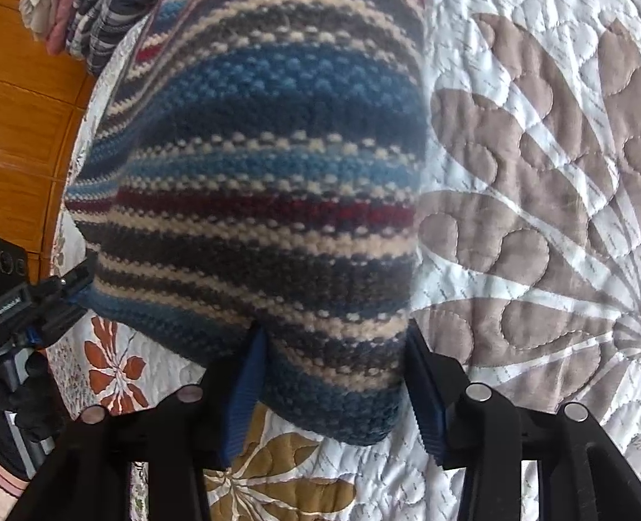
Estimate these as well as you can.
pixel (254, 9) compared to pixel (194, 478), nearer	pixel (194, 478)
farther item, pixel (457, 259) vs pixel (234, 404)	pixel (457, 259)
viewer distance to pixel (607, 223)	86 mm
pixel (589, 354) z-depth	86 mm
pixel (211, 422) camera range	72 mm
